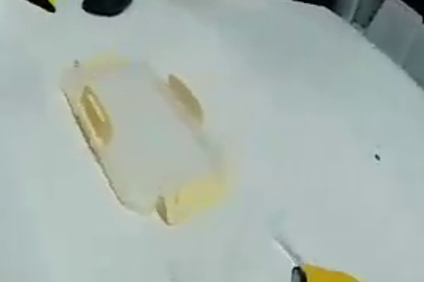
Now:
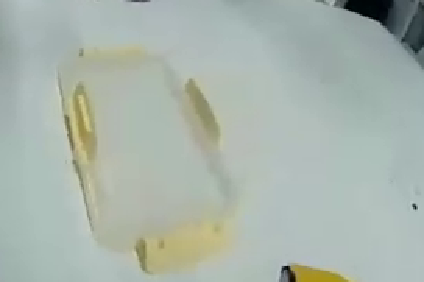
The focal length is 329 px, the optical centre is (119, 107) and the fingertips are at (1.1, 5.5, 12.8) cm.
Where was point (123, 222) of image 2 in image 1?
[142, 188]
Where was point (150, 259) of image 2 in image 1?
[170, 212]
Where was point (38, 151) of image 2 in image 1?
[59, 145]
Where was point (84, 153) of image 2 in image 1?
[100, 139]
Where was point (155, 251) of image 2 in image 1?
[172, 206]
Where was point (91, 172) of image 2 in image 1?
[106, 153]
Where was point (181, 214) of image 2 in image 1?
[185, 178]
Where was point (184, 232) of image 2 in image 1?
[193, 190]
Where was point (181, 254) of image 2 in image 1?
[193, 206]
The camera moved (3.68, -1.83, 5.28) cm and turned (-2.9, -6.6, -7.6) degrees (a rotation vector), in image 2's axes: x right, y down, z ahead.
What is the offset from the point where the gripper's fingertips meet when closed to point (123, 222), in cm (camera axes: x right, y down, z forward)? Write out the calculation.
Same point in image 1: (142, 188)
Lens distortion: small
Corrected for the turn = (142, 188) rotated by (2.9, 6.6, 7.6) degrees = (170, 176)
Shift in x = 170 - 123 = 47 px
Pixels from centre = 170 - 119 = 51 px
Depth = (focal length * move right - pixels from centre * move ahead) / shift = (329 * 3.68 - 51 * 5.28) / 47 = (1210.72 - 269.28) / 47 = 941.44 / 47 = 20.0 cm
Right of the camera ~ 0.3 cm
Down from the camera ~ 7.3 cm
Offset = (right, down, depth) - fingertips = (0.3, 7.3, 20.0) - (1.1, 5.5, 12.8) = (-0.8, 1.8, 7.2) cm
Between the fingers? no
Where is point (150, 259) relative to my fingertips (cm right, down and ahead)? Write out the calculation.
Same point in image 1: (170, 212)
Lens distortion: too large to triangulate
Estimated depth ~ 18.0 cm
Right of the camera ~ 1.9 cm
Down from the camera ~ 9.0 cm
Offset = (right, down, depth) - fingertips = (1.9, 9.0, 18.0) - (1.1, 5.5, 12.8) = (0.8, 3.5, 5.2) cm
Between the fingers? no
